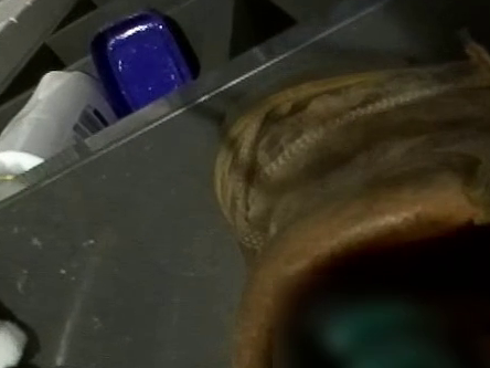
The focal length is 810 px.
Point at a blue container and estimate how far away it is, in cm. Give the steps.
Position in the image: (136, 50)
Endpoints: (99, 79), (176, 41)
Span in the image = √((176 − 99)² + (79 − 41)²) = 86 px
Physical span ≈ 6.9 cm
Distance = focal length × physical span / span in the image = 810 × 6.9 / 86 = 65.0 cm
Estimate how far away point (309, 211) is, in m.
0.230
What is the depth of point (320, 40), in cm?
35.5
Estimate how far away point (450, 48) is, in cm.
35.2
